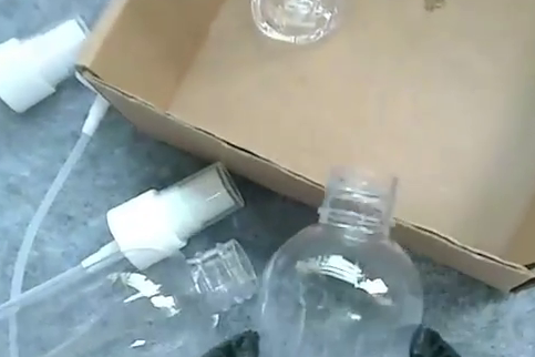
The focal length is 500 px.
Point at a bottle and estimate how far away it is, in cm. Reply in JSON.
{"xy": [291, 13], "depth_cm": 19.3}
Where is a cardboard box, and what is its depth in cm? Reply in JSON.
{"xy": [496, 99], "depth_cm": 17.7}
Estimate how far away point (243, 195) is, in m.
0.179
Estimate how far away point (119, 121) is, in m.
0.194
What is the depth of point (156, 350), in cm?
17.0
